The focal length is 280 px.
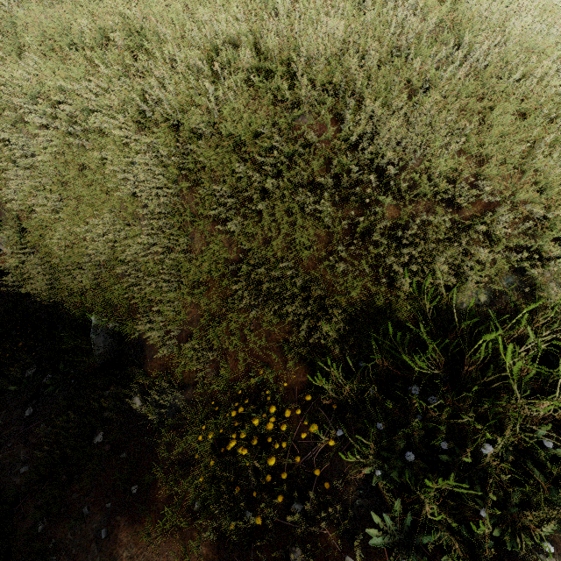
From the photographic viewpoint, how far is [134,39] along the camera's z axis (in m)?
2.26

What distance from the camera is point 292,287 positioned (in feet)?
7.47

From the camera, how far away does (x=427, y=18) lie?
204cm

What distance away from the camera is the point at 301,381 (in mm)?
2238

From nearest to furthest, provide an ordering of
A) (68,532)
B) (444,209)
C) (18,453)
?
(444,209) < (68,532) < (18,453)

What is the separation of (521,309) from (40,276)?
16.2 ft

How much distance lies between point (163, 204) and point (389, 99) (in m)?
1.95

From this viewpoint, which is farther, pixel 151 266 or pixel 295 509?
pixel 151 266

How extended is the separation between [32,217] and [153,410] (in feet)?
9.22

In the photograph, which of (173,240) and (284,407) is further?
(173,240)

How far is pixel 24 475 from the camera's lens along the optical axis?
2496mm

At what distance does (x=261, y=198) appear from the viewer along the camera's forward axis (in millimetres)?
2262

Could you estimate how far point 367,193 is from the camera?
73.3 inches

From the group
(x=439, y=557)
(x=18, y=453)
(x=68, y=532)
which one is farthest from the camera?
(x=18, y=453)

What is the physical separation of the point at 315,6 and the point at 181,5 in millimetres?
1151

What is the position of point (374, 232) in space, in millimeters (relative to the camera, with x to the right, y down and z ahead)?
(635, -322, 1890)

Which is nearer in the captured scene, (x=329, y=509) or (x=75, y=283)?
(x=329, y=509)

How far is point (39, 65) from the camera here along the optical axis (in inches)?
106

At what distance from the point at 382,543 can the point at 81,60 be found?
4.20 metres

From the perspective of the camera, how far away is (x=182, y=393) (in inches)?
100

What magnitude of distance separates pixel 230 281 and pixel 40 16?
135 inches

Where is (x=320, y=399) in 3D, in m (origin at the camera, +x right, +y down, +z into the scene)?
(0.30, 0.90, 2.14)

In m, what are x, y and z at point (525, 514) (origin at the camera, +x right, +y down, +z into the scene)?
(1.25, 1.19, 1.43)
